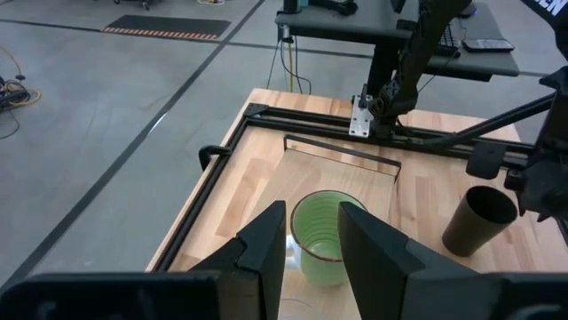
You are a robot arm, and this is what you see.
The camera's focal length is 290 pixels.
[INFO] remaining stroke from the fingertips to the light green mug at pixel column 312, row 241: 21.4 cm
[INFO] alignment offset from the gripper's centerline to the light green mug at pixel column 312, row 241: 2.2 cm right / 16.4 cm down
